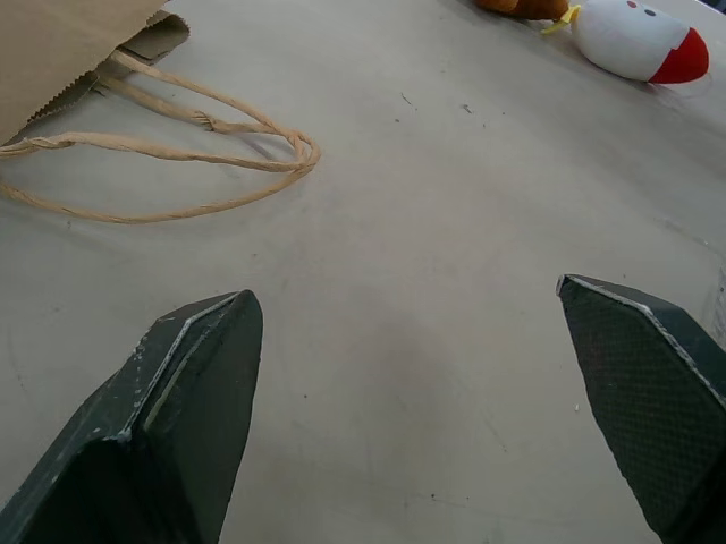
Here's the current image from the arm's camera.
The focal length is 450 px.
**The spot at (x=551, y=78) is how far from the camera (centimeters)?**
approx. 29.3 centimeters

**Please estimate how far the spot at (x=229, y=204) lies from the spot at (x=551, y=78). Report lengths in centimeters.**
approx. 24.5 centimeters

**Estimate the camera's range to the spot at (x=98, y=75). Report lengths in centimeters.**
approx. 16.3 centimeters

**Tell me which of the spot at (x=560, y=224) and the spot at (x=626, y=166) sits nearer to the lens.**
the spot at (x=560, y=224)

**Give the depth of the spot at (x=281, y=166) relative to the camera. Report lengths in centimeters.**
approx. 16.5 centimeters

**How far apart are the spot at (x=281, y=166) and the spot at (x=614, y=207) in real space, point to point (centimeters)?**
approx. 16.3 centimeters

